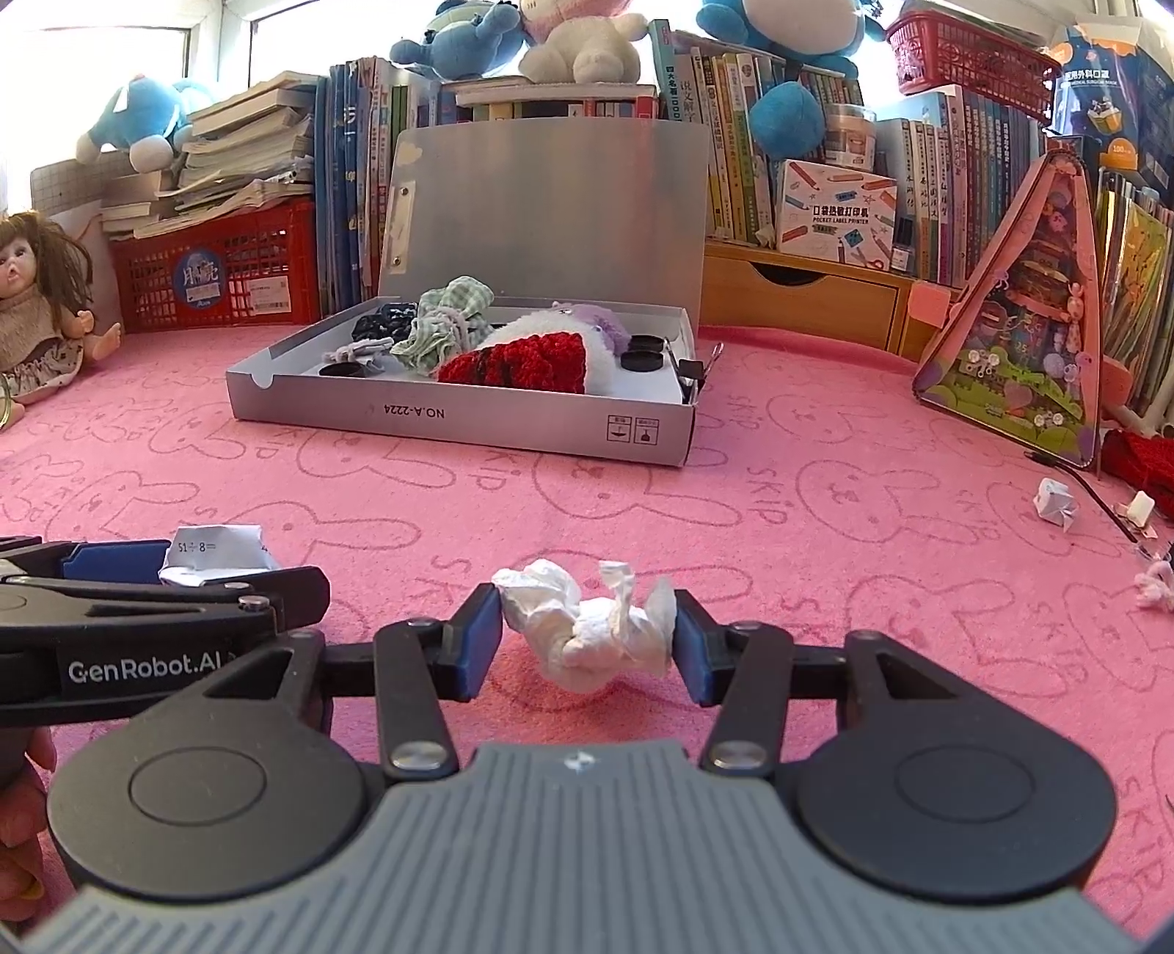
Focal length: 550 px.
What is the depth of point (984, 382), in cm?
35.3
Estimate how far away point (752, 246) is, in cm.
50.6
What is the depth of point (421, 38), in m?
0.46
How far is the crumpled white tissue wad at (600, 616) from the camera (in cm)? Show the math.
Real span ≈ 3.7 cm
Edges: (522, 636), (676, 598)
Span in pixels = √((676 - 522)² + (636 - 598)²) = 159 px
Distance = focal length · real span / span in pixels = 550 · 3.7 / 159 = 12.8 cm
